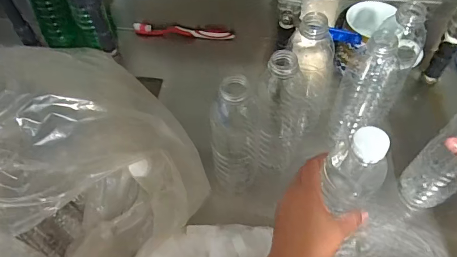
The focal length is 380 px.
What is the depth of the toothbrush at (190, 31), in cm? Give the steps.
Edges: (133, 28), (235, 34)
Real size parallel to the image plane ~ 19.4 cm
Size in the image = sqrt((235 - 133)**2 + (34 - 28)**2) = 102 px
Distance from the camera = focal length * real size / size in the image = 380 * 19.4 / 102 = 72.3 cm
